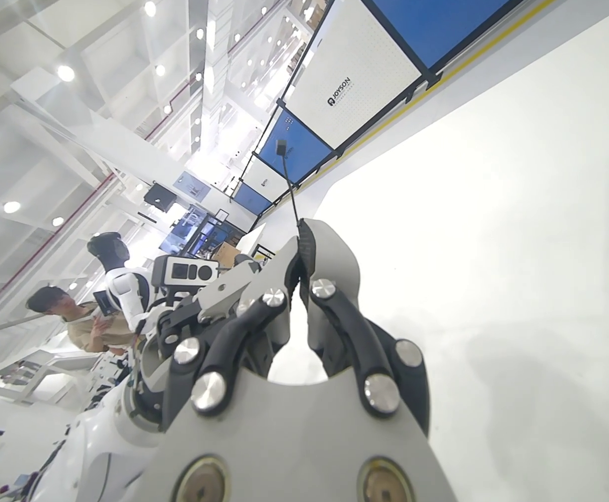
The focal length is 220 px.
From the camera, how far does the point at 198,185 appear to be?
436.0cm

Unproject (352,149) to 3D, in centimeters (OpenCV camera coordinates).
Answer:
(67.1, -141.0, 291.2)

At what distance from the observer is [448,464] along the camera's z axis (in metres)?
0.162

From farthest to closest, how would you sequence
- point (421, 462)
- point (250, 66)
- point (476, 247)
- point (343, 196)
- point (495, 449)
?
1. point (250, 66)
2. point (343, 196)
3. point (476, 247)
4. point (495, 449)
5. point (421, 462)

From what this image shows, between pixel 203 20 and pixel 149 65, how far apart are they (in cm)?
131.6

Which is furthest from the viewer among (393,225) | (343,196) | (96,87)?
(96,87)

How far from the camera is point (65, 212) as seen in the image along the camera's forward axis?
4273mm

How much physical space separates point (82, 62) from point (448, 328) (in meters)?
4.940

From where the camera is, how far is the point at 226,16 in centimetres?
383.3

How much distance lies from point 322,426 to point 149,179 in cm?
483.1

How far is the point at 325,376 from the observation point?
301 mm

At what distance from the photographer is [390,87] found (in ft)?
6.929

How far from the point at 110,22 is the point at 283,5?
3608mm

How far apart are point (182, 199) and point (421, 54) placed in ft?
14.080

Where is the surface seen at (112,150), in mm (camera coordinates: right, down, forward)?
(-2978, -1595, 3517)

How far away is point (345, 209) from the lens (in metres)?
0.523

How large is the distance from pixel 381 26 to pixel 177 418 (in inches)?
106.29

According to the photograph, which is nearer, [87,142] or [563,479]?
[563,479]

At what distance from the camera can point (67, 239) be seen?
4.309m

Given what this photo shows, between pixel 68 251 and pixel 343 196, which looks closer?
pixel 343 196

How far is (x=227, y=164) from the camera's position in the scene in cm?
563.8

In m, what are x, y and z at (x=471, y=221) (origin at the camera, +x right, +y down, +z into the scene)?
(0.186, -0.033, 0.232)

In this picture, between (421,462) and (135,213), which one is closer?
(421,462)
